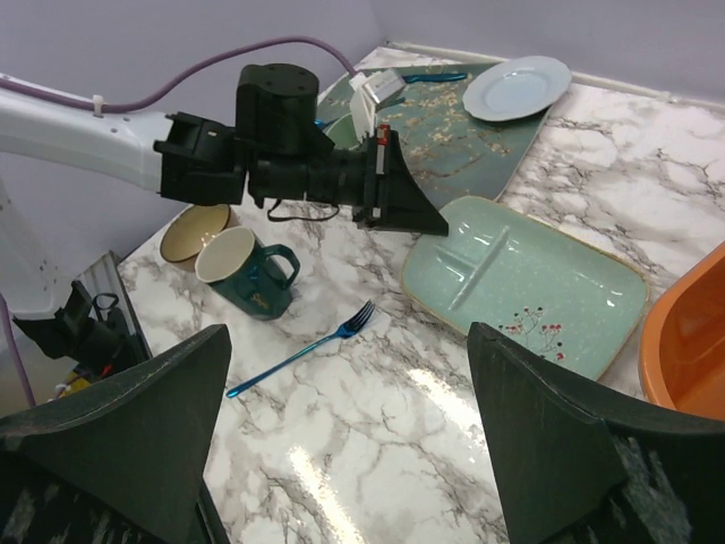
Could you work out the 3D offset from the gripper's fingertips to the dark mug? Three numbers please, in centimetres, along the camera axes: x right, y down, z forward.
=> (-13.7, -2.8, 35.4)
